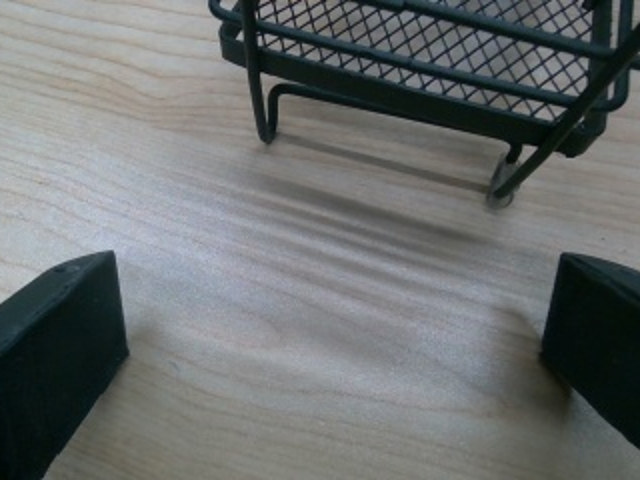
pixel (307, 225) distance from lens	11.0 centimetres
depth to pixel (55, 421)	6.2 centimetres
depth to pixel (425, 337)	9.9 centimetres
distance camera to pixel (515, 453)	8.9 centimetres
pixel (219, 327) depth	9.7 centimetres
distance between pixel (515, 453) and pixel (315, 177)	7.8 centimetres
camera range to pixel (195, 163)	11.7 centimetres
